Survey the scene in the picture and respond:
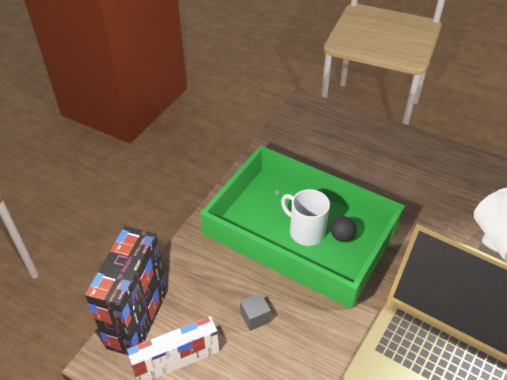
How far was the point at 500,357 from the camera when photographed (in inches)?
44.00

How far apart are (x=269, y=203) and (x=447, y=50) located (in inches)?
89.08

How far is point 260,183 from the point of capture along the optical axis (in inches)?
56.90

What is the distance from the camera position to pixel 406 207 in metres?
1.393

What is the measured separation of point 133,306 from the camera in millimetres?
1053

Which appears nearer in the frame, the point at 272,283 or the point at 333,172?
the point at 272,283

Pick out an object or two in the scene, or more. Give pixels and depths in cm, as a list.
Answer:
- mug (307, 225): 125.9 cm
- box (174, 350): 105.9 cm

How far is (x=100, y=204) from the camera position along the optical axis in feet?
8.054

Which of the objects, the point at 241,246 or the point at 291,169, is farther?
the point at 291,169

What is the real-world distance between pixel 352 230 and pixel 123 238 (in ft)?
1.655

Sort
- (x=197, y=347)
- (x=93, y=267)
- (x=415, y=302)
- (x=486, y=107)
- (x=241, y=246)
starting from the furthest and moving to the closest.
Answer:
(x=486, y=107)
(x=93, y=267)
(x=241, y=246)
(x=415, y=302)
(x=197, y=347)

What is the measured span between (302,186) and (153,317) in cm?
49.3

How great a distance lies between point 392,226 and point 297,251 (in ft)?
0.712

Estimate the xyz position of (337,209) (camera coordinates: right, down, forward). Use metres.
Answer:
(0.203, 0.047, 1.386)

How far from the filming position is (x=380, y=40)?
2.474 m

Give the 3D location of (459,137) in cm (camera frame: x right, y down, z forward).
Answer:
(98.0, -25.0, 273.9)

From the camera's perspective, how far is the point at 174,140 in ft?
8.948

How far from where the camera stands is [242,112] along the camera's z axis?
2.864 meters
